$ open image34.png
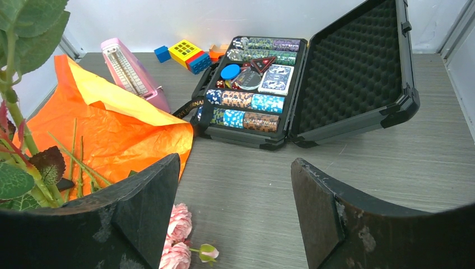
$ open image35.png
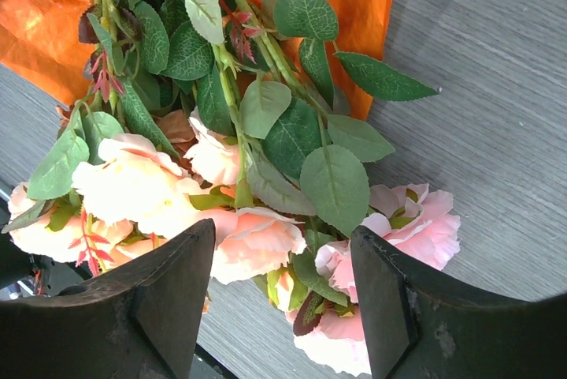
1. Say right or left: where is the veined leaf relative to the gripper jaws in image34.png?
left
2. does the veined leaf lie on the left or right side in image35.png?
right
